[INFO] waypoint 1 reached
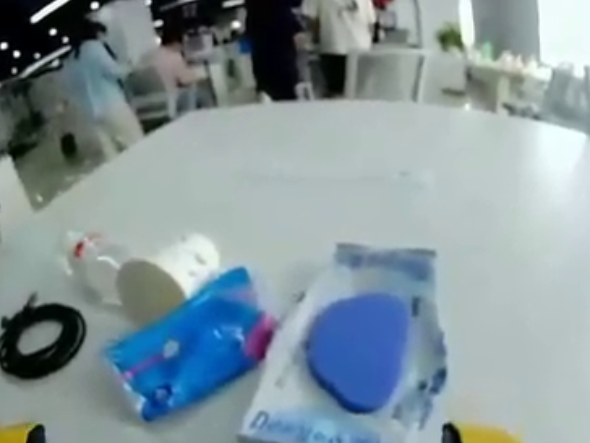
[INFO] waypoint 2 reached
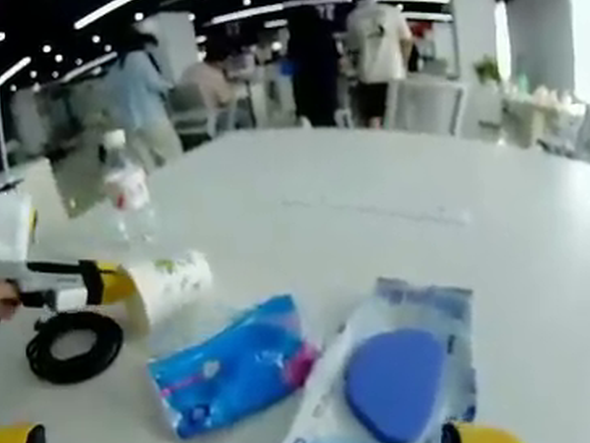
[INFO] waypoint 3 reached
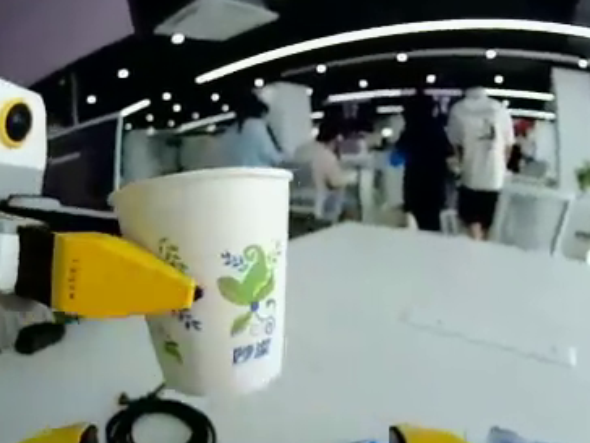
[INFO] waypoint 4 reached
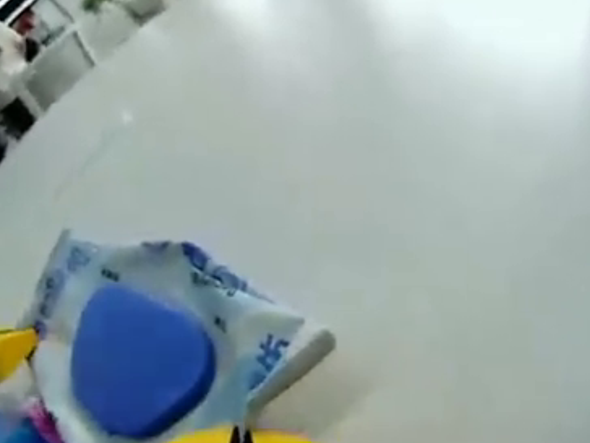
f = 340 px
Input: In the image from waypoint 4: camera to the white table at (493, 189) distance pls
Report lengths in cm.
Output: 15.6
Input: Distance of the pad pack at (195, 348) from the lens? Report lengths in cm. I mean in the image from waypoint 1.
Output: 23.1
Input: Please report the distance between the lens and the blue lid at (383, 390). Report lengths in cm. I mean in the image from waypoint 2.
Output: 21.9
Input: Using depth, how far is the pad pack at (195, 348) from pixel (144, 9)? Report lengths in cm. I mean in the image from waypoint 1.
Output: 572.9
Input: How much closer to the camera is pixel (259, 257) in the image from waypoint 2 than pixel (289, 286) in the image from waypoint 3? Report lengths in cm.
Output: 23.5
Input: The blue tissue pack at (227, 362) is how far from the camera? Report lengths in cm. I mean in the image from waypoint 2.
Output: 23.7
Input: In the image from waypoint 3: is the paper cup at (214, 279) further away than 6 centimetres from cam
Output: yes
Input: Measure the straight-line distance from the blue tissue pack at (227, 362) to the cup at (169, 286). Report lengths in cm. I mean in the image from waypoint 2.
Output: 9.8
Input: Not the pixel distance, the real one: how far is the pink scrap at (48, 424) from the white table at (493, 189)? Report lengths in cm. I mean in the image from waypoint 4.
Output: 27.6
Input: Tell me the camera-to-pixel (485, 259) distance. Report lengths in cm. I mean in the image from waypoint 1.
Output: 32.8
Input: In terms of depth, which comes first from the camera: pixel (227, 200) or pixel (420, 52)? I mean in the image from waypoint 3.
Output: pixel (227, 200)
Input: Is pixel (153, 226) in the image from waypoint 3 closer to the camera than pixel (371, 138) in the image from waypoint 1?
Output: yes
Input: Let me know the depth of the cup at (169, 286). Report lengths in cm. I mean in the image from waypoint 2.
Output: 29.3
